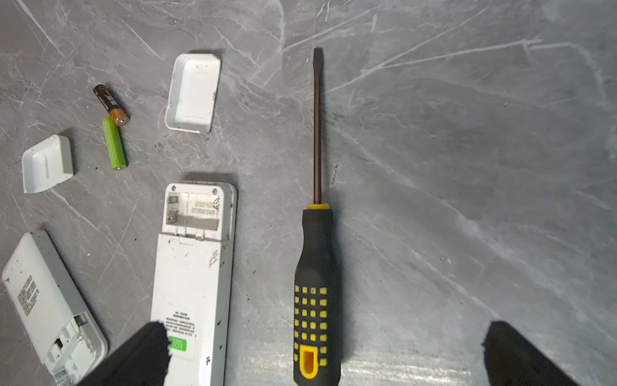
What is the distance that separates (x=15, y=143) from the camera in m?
0.343

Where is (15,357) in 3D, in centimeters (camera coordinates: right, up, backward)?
(-26.8, -13.8, -33.2)

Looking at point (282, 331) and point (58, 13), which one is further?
point (58, 13)

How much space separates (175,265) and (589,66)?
0.271 meters

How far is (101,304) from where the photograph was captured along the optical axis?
0.289 metres

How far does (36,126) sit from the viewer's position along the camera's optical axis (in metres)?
0.329

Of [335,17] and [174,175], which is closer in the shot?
[335,17]

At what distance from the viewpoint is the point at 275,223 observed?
0.225 metres

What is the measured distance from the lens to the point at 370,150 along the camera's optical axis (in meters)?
0.199

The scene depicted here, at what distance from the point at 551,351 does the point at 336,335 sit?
0.107 meters

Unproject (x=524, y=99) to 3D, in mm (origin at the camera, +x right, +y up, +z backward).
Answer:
(116, 48, -165)

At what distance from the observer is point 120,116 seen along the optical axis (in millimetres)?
273

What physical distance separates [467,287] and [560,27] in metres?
0.139

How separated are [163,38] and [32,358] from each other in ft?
0.955

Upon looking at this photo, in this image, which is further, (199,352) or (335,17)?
(199,352)

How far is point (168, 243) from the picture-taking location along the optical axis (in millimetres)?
239

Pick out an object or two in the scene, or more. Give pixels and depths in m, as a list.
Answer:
- green battery (114, 143): 0.275 m
- upright remote (194, 288): 0.230 m

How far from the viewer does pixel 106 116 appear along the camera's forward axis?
0.291m
